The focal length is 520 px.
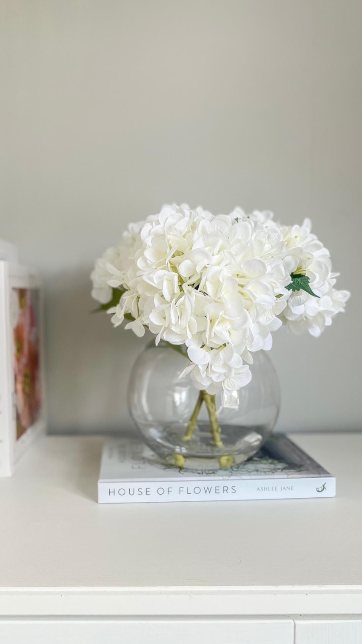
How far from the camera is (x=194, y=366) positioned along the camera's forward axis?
0.63 metres

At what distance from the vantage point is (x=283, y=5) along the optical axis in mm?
1013

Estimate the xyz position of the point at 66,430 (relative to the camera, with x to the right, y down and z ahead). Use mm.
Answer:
(-238, 227, 1074)

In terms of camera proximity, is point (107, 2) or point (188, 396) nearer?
point (188, 396)

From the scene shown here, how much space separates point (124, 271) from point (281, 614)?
444mm

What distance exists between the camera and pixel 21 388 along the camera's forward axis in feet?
2.91

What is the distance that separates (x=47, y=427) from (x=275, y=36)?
91cm

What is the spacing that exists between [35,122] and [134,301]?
0.56m

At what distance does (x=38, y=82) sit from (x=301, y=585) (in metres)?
0.97

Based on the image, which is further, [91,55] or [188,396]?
[91,55]

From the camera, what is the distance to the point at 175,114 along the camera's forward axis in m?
1.03

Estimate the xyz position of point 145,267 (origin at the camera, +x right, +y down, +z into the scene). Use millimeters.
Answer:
(-43, -67, 632)

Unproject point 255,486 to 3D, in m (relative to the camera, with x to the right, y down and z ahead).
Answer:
(0.11, 0.23, 0.73)

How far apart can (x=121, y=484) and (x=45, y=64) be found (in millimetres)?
804

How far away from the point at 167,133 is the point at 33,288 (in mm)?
405

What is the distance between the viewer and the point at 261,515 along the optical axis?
2.24ft

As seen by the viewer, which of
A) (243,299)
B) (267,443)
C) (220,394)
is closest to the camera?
(243,299)

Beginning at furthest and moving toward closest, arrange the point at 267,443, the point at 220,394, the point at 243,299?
the point at 267,443 > the point at 220,394 > the point at 243,299

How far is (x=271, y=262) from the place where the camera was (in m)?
0.64

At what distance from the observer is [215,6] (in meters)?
1.01

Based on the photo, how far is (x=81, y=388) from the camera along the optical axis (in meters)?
1.07

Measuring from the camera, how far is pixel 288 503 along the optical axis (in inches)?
28.5

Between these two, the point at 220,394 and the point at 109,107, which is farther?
the point at 109,107
